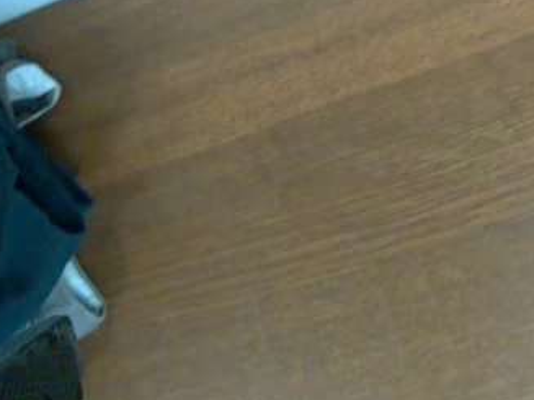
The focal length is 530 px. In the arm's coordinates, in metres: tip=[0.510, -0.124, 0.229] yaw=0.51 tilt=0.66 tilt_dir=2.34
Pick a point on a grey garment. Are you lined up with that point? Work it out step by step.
Grey garment: at (18, 85)
Where the gripper would land, going straight down: (413, 277)
Offset right in the image ≈ -0.267 m
Offset up in the image ≈ 0.125 m
Image right, in the arm's axes = (cos(yaw), sin(yaw)) = (cos(0.51), sin(0.51)) = (0.873, 0.488)
Image up, in the arm's axes = (-sin(yaw), cos(yaw)) = (-0.488, 0.873)
Move = offset right · image right + offset up · image up = -0.267 · (0.873, 0.488) + 0.125 · (-0.488, 0.873) = (-0.294, -0.021) m
Goal = tip + move = (0.510, -0.124) + (-0.294, -0.021) = (0.216, -0.145) m
Distance to move = √((-0.294)² + (-0.021)²) = 0.295 m
Lined up (within 0.02 m)? 0.295 ≥ 0.02, so no
